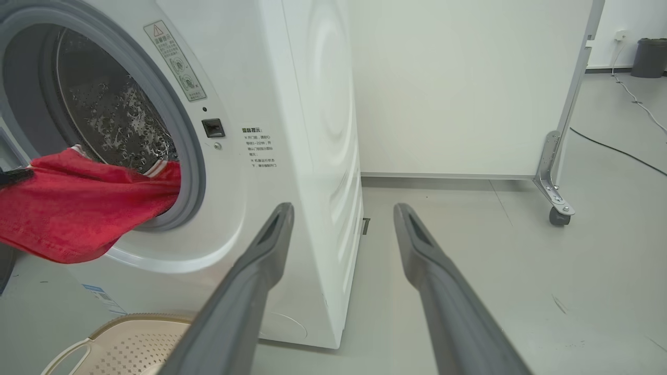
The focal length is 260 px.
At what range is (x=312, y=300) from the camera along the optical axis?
40.9 centimetres

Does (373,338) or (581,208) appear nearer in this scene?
(373,338)

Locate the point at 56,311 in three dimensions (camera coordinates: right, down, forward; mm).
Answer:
(-751, 289, 679)

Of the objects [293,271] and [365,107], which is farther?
[365,107]

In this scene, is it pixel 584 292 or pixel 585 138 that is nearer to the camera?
pixel 584 292

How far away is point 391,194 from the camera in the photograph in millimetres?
971

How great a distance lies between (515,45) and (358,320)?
802 mm

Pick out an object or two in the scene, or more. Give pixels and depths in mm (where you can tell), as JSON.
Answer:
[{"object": "dark bin", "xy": [649, 57]}, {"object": "white partition panel", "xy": [458, 83], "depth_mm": 728}, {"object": "cable", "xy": [614, 149]}, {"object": "caster", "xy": [560, 218], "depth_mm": 693}]

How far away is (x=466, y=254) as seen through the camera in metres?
0.678

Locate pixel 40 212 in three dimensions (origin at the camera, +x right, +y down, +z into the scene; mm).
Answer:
(-345, 6, 296)

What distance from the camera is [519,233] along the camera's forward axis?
0.715 m

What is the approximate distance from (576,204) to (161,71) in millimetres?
1095

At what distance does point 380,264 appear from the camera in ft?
2.279

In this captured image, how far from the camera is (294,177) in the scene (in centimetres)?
28.2

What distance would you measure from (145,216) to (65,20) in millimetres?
230

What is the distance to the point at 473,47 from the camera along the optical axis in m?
0.673

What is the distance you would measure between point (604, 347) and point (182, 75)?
0.791 m

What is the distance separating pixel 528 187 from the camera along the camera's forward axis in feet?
2.901
